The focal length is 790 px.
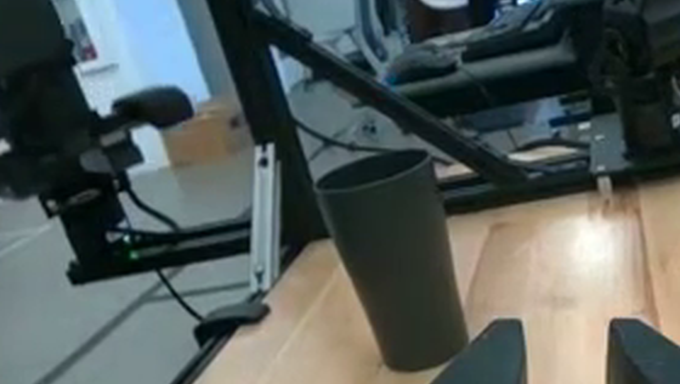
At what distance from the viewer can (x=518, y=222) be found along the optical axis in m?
0.670

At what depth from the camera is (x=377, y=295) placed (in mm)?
484

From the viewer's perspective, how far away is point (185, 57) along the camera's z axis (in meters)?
5.647

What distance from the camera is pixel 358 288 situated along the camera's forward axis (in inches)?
19.60

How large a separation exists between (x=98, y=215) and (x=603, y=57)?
53.2cm

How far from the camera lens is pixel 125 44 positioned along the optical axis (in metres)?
5.429

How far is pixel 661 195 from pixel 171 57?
5.222 meters

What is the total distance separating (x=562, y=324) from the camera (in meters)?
0.476

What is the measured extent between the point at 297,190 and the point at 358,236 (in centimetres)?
32.7

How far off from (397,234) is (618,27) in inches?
13.03

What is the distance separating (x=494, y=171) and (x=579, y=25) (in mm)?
501

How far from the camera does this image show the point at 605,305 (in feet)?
1.586

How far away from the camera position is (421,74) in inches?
47.33

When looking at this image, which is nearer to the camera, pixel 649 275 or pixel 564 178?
pixel 649 275

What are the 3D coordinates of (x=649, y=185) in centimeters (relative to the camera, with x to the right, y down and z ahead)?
(27.3, -0.6, 66.1)

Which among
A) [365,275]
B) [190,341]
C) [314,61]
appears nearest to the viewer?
[365,275]

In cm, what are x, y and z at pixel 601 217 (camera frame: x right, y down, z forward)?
(21.4, 2.1, 62.2)

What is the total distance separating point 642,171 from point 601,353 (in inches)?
11.51

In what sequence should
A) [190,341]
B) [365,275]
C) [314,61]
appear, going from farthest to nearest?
[314,61]
[190,341]
[365,275]

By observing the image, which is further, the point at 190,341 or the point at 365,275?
the point at 190,341

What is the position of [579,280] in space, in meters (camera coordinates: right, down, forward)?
(0.166, 0.062, 0.528)

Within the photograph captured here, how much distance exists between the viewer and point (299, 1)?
5347 millimetres
